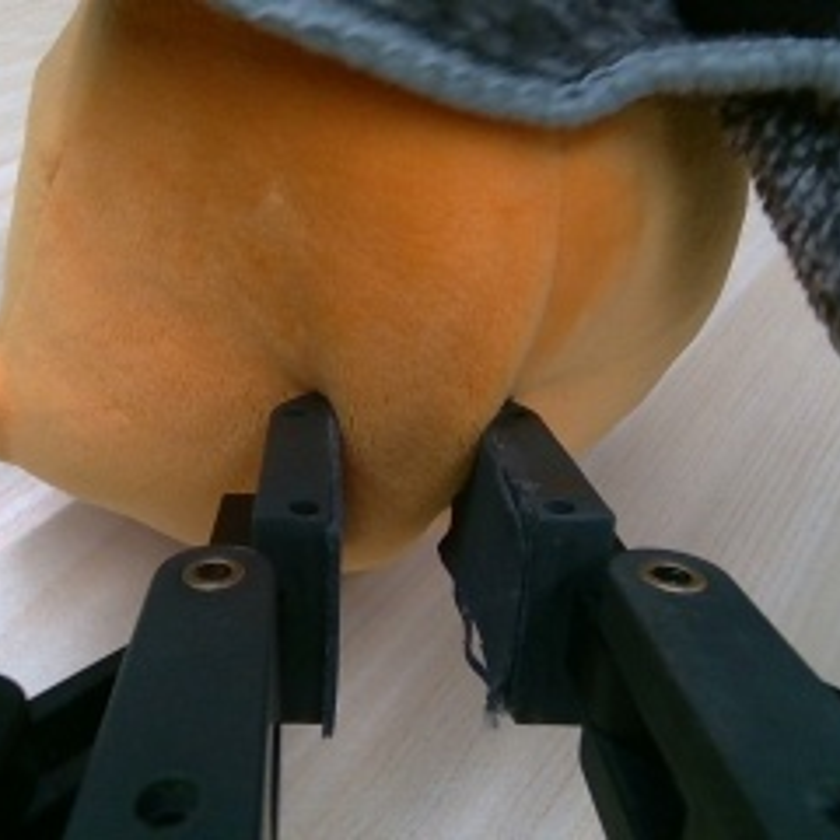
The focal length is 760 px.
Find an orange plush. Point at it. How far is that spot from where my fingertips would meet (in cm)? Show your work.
Where the fingertips would meet: pixel (397, 471), depth ≈ 11.4 cm
Orange plush: pixel (299, 232), depth ≈ 9.7 cm
Forward = object depth - fingertip depth = 9.7 - 11.4 = -1.7 cm
Right of the fingertips ≈ -1.4 cm
Down from the fingertips ≈ -3.1 cm
Distance = √(forward² + right² + down²) = √((-1.7)² + (-1.4)² + (-3.1)²) = 3.8 cm
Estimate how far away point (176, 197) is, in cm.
10.3
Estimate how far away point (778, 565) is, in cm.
18.1
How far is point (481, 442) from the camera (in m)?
0.09
